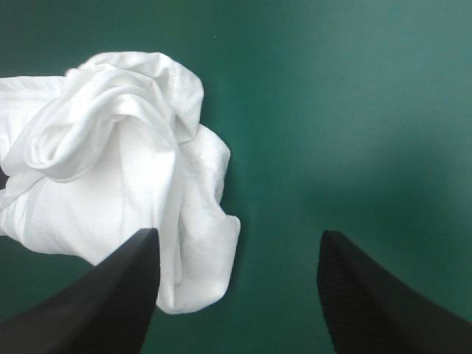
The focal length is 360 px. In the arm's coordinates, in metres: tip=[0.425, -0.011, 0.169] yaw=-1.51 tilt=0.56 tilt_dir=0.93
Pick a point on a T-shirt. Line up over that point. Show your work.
T-shirt: at (111, 148)
Where the gripper would land: (308, 215)
Gap right in the image ≈ -0.094 m
Gap up in the image ≈ 0.036 m
Image right, in the arm's axes = (cos(yaw), sin(yaw)) = (cos(-1.51), sin(-1.51)) = (0.061, -0.998)
Image up, in the arm's axes = (-sin(yaw), cos(yaw)) = (0.998, 0.061)
Move = gap right × image right + gap up × image up = -0.094 × (0.061, -0.998) + 0.036 × (0.998, 0.061) = (0.030, 0.096) m
Goal = tip + move = (0.425, -0.011) + (0.030, 0.096) = (0.455, 0.085) m
Length of the move = √(0.030² + 0.096²) = 0.101 m
Already lined up (within 0.02 m)? 0.101 ≥ 0.02, so no
